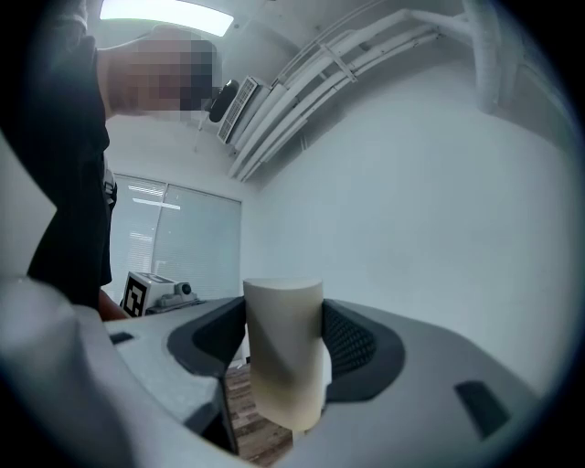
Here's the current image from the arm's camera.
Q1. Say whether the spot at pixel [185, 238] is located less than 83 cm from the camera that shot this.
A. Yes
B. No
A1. B

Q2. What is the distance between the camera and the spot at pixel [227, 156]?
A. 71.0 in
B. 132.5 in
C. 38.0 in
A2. A

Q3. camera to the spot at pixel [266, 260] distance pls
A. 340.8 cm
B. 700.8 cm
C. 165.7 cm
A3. C

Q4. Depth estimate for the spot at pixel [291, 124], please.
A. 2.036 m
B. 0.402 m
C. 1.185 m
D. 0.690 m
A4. C

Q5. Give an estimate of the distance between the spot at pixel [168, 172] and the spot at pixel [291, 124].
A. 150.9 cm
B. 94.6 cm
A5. A

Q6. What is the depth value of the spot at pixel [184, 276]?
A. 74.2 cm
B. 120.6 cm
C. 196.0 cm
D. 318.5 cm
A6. B

